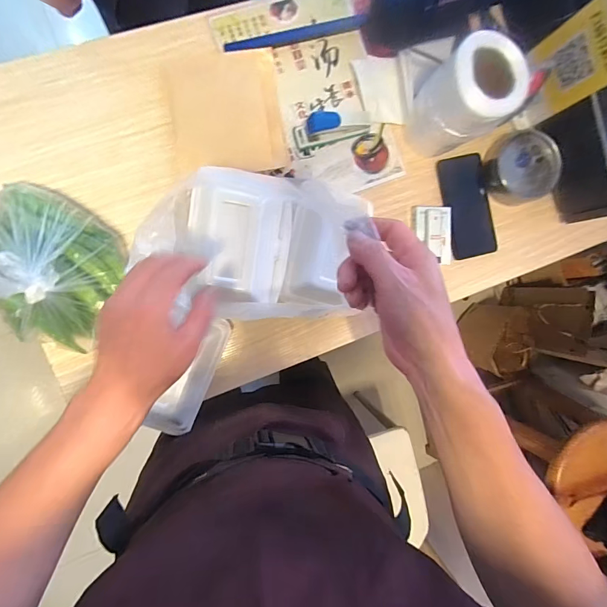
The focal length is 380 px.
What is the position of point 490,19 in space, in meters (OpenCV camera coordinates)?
(0.281, -0.426, 0.563)

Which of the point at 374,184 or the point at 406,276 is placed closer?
the point at 406,276

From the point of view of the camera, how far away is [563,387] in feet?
3.75

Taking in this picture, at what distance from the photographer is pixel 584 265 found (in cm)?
125.6

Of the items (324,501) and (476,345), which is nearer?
(324,501)

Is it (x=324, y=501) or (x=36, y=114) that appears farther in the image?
(x=36, y=114)

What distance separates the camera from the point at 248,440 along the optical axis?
396mm

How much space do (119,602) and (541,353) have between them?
132.4 cm

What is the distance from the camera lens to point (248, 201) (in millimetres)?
454

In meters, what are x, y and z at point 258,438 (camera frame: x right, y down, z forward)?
(-0.047, 0.142, 0.394)

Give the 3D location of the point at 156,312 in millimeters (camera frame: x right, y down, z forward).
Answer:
(-122, 8, 313)

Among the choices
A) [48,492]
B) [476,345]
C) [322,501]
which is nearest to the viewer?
[48,492]

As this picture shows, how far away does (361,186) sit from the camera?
0.57 m

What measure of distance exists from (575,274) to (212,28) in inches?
53.26

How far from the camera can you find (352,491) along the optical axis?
34.7 cm

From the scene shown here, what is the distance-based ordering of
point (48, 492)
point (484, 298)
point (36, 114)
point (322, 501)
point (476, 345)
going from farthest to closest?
point (484, 298)
point (476, 345)
point (36, 114)
point (322, 501)
point (48, 492)

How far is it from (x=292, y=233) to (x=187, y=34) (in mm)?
314

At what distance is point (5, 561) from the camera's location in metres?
0.25

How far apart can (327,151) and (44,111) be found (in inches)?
15.22

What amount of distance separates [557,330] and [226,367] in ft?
3.51

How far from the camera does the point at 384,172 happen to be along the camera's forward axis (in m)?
0.58

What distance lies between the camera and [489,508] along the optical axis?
0.29 m

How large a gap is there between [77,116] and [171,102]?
0.13 m
